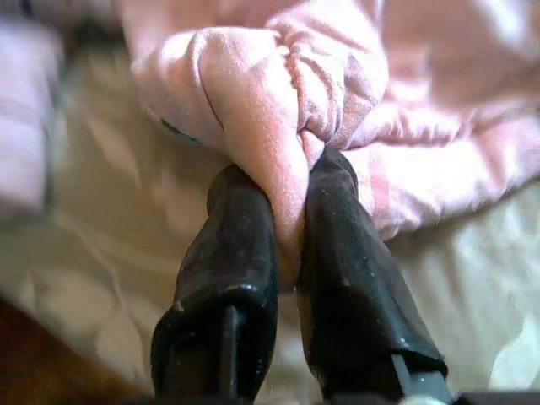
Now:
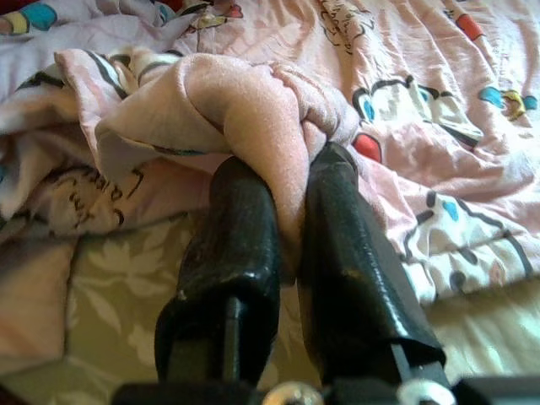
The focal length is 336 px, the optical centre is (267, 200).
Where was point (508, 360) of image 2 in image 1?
out of view
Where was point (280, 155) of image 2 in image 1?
moved
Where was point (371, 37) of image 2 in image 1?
out of view
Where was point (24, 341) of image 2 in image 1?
out of view
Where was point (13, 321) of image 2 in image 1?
out of view
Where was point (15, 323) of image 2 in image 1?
out of view
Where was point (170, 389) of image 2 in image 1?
on the gripper
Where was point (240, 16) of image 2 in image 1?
out of view
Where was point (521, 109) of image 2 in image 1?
out of view
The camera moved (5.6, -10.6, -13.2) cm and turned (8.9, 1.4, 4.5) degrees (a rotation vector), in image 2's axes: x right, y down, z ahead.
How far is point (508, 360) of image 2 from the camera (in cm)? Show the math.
In image 1: out of view, so can't triangulate
Depth ≈ 32.7 cm
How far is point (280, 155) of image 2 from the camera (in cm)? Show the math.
In image 1: it moved, so can't triangulate
Depth ≈ 6.7 cm
